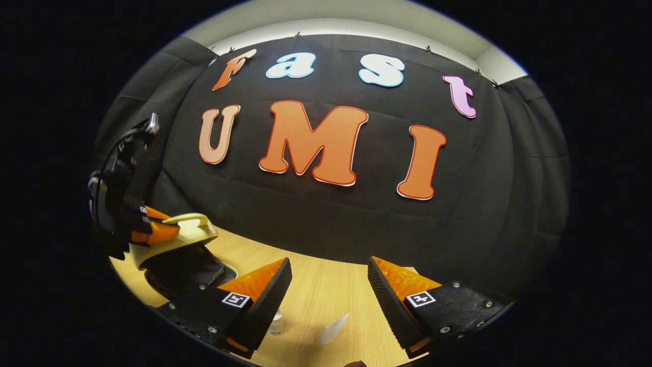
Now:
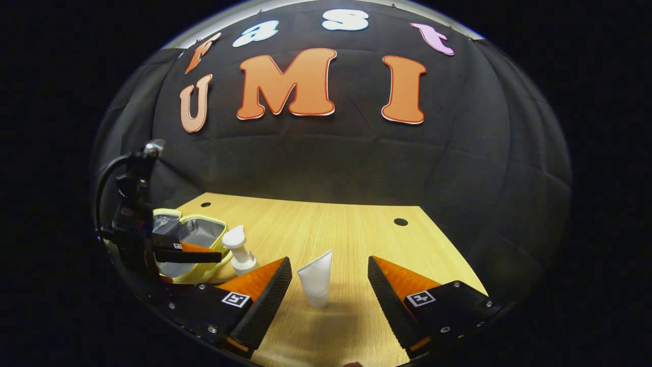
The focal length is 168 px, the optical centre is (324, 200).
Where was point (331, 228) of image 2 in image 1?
[332, 287]
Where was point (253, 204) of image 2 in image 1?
[258, 250]
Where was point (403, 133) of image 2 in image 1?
[412, 207]
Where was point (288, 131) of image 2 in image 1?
[307, 194]
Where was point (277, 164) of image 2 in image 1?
[289, 220]
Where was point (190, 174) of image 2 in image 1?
[197, 203]
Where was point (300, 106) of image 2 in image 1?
[323, 172]
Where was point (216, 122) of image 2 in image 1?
[235, 161]
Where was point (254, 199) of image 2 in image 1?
[259, 244]
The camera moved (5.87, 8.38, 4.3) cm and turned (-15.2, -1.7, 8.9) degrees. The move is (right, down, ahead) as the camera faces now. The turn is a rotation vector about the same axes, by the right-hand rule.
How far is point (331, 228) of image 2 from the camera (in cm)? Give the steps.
Match in image 1: (332, 287)
Lens distortion: too large to triangulate
Depth: about 50.8 cm
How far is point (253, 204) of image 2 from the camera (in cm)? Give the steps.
Match in image 1: (258, 250)
Lens distortion: too large to triangulate
Depth: about 63.8 cm
